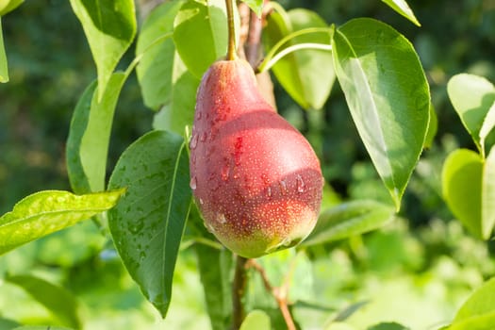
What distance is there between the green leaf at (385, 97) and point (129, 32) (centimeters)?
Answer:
12.6 centimeters
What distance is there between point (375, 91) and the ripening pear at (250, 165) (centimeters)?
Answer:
7.6 centimeters
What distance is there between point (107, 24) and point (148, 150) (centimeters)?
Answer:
7.9 centimeters
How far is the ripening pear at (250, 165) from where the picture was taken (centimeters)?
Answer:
56.5 centimeters
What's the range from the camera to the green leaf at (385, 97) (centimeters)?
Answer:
59.5 centimeters
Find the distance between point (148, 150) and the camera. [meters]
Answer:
0.644 meters
